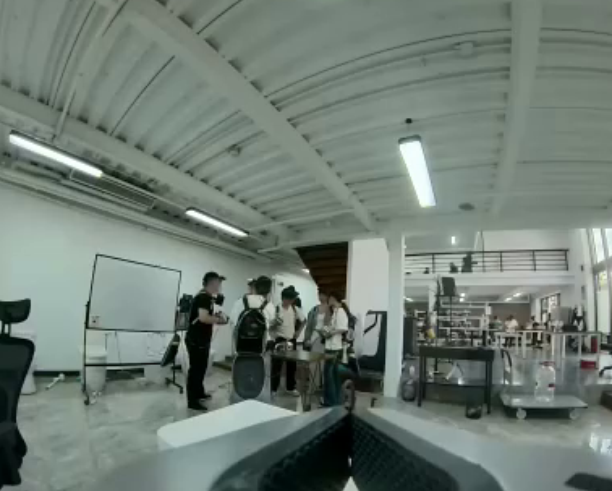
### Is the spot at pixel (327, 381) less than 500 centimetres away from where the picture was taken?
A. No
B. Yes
B.

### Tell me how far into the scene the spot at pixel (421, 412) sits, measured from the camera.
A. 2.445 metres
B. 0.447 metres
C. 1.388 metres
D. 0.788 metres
A.

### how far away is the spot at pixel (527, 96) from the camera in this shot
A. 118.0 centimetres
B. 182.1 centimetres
A.

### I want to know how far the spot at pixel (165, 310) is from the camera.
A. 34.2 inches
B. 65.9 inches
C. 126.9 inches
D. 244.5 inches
C.

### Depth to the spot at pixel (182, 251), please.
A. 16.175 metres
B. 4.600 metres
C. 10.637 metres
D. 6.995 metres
B.

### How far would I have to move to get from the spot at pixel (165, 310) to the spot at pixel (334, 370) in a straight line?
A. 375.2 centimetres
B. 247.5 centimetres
B.

